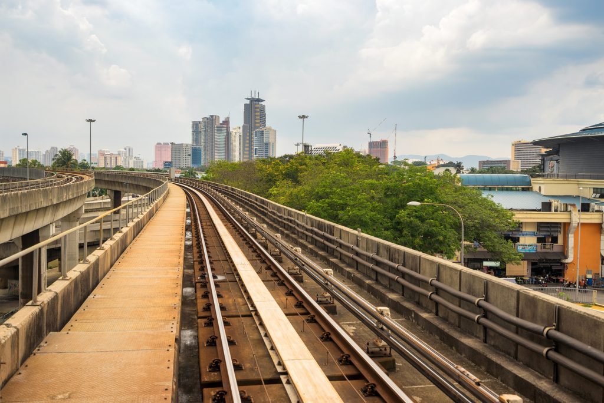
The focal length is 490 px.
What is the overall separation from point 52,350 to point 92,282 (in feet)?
13.4

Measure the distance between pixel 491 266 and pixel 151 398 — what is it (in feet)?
207

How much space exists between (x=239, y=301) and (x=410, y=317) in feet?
12.4

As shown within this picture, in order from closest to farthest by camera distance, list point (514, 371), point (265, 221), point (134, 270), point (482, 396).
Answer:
point (482, 396)
point (514, 371)
point (134, 270)
point (265, 221)

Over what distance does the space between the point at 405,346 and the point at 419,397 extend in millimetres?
1152

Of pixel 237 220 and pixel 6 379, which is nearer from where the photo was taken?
pixel 6 379

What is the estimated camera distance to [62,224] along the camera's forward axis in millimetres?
50406

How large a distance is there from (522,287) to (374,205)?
1225 inches

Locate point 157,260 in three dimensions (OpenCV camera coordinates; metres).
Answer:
(-4.31, 1.75, 14.71)

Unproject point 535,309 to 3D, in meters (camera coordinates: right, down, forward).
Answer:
(3.20, 1.48, 6.79)

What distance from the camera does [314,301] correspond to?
10406 mm

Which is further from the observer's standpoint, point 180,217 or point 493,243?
point 493,243

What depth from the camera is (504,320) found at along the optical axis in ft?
23.0

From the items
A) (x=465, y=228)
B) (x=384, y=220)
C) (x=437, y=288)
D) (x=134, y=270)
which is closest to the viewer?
(x=437, y=288)

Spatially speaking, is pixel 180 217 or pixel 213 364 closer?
pixel 213 364

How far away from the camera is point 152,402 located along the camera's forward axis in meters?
5.39

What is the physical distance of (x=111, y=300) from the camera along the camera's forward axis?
384 inches

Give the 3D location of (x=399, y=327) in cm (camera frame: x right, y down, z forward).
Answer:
(147, 190, 746)

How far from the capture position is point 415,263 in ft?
33.8

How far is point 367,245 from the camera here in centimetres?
1325

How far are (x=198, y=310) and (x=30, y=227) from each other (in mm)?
25362

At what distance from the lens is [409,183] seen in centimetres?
3806

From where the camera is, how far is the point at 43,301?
721 cm
